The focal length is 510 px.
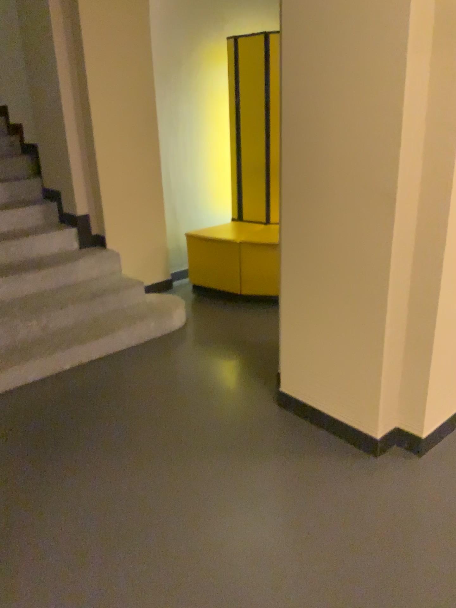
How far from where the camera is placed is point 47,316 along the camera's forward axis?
3.19 metres

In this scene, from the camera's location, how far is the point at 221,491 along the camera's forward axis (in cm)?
198

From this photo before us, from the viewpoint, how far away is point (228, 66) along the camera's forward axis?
404 cm

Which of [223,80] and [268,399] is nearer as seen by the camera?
[268,399]

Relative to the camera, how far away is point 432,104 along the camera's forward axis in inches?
68.3

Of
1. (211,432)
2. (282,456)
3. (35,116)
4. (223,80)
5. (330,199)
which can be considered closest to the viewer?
(330,199)

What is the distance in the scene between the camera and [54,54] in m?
3.52

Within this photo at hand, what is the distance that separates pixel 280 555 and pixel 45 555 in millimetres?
795

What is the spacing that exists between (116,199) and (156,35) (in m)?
1.28

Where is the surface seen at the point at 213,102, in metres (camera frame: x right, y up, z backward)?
(-0.11, 1.63, -4.25)

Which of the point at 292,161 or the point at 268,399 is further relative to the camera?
the point at 268,399

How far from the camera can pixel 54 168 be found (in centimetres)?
390

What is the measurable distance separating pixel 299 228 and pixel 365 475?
1041 millimetres

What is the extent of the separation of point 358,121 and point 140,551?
5.49ft

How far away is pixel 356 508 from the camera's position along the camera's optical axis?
73.6 inches

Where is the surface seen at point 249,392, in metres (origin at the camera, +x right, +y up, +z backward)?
(0.12, -0.50, -2.68)

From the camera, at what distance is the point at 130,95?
12.1 feet

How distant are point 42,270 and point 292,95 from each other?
222 centimetres

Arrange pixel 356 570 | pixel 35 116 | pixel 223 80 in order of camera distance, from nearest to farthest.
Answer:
1. pixel 356 570
2. pixel 35 116
3. pixel 223 80

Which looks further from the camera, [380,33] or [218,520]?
[218,520]

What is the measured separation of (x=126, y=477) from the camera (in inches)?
82.0

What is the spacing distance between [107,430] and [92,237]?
1.89 meters

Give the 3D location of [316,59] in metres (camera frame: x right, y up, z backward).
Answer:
(0.33, 0.88, -1.89)
